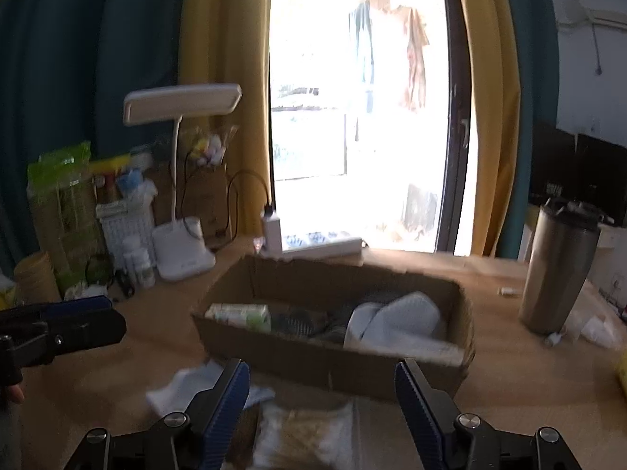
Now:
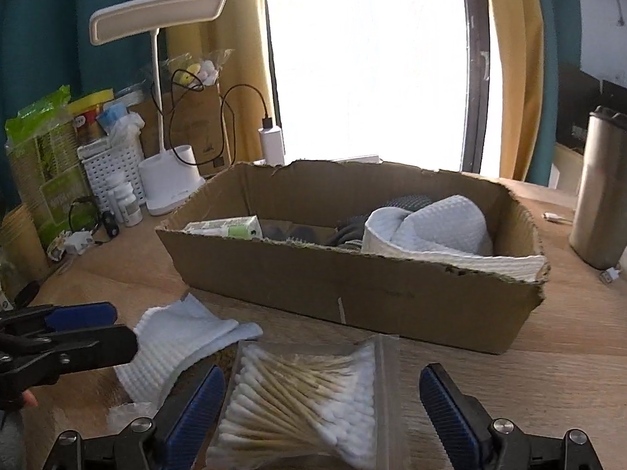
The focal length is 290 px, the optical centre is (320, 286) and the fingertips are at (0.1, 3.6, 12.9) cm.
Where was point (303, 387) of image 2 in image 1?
[306, 431]
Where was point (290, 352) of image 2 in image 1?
[296, 408]
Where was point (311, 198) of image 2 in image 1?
[306, 289]
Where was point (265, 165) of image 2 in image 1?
[269, 258]
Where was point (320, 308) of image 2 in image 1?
[315, 378]
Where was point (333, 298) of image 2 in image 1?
[324, 372]
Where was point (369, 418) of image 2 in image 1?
[349, 450]
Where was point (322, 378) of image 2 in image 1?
[318, 425]
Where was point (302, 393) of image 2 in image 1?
[306, 434]
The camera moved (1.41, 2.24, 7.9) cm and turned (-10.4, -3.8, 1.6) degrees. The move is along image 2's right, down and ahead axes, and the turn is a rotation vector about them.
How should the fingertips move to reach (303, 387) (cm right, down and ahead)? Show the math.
In image 1: (306, 431)
Lens distortion: noticeable, but triangulation still works here
Without the rotation = (306, 431) rotated by (10.4, 3.8, -1.6) degrees = (329, 370)
Disparity in x = 329 - 303 = 26 px
Pixels from centre = 329 - 320 = 9 px
Depth = (focal length × move right - pixels from centre × move ahead) / disparity = (290 × 1.41 - 9 × 7.9) / 26 = (408.9 - 71.1) / 26 = 337.8 / 26 = 13.0 cm
Right of the camera ≈ -0.8 cm
Down from the camera ≈ 4.7 cm
From the fingertips = (right, down, depth) - fingertips = (-0.8, 4.7, 13.0) - (0.1, 3.6, 12.9) = (-0.9, 1.1, 0.1) cm
Would closing now pinch that exact spot? maybe
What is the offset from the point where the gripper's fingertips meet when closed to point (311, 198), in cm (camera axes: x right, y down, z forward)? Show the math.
In image 1: (306, 289)
Lens distortion: small
Without the rotation = (306, 289) rotated by (10.4, 3.8, -1.6) degrees = (325, 236)
Disparity in y = 236 - 198 = 38 px
Pixels from centre = 236 - 286 = -50 px
Depth = (focal length × move down - pixels from centre × move ahead) / disparity = (290 × 2.24 - (-50) × 7.9) / 38 = (649.6 - (-395)) / 38 = 1044.6 / 38 = 27.5 cm
Right of the camera ≈ -0.9 cm
Down from the camera ≈ -8.6 cm
From the fingertips = (right, down, depth) - fingertips = (-0.9, -8.6, 27.5) - (0.1, 3.6, 12.9) = (-1.0, -12.2, 14.6) cm
Would closing now pinch that exact spot? no
